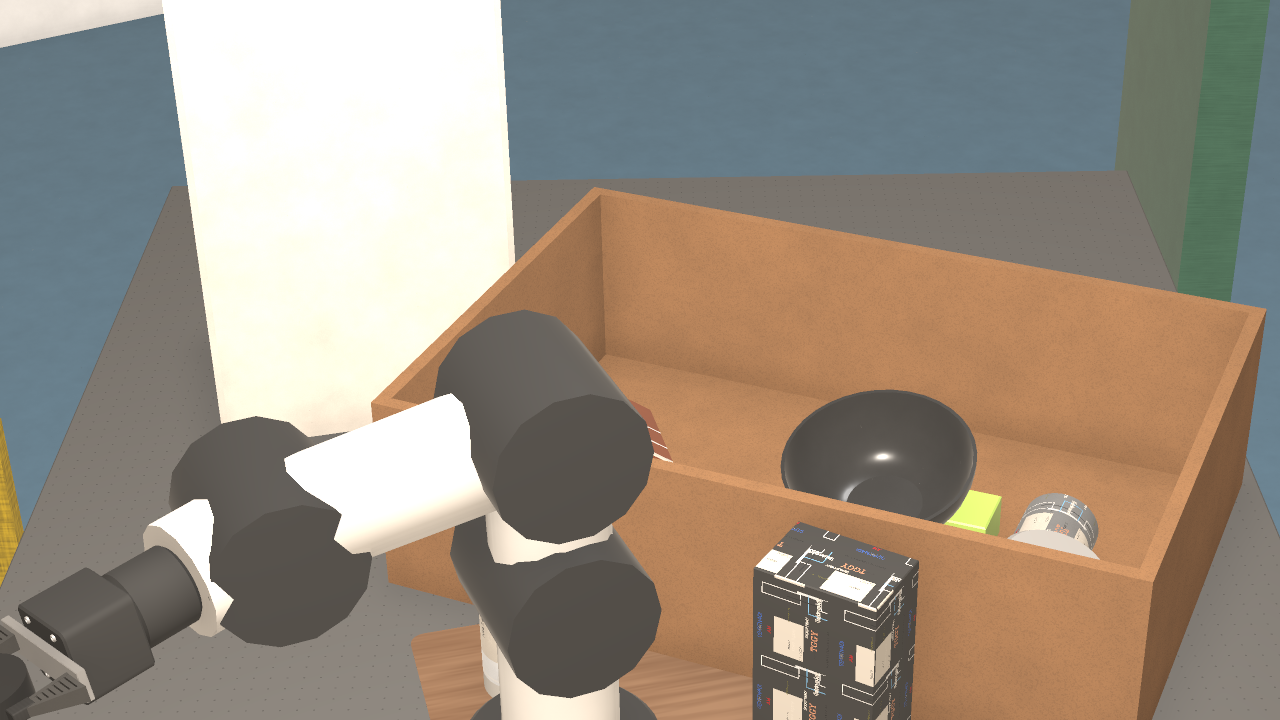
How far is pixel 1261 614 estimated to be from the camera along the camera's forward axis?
171.3 centimetres

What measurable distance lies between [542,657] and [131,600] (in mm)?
264

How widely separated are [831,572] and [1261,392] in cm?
215.1

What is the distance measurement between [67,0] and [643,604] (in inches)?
147.27

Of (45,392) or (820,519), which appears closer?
(820,519)

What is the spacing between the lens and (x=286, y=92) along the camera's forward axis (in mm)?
1797

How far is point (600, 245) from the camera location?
6.590 feet

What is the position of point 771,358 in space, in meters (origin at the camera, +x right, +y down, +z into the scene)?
(0.119, -0.001, 1.994)

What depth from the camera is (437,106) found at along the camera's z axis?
183.4cm

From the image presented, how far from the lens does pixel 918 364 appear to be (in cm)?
193.1

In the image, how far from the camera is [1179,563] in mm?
1580

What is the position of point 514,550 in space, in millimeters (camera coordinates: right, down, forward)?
(-81, 123, 1428)

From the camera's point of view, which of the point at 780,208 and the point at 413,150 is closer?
the point at 413,150

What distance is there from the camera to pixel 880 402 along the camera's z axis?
1.808 m

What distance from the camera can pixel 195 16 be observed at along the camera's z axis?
68.83 inches

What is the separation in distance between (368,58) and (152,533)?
0.526 meters

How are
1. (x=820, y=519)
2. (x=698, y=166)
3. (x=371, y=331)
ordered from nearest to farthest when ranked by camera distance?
(x=820, y=519) < (x=371, y=331) < (x=698, y=166)

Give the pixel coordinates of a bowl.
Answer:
(884,454)
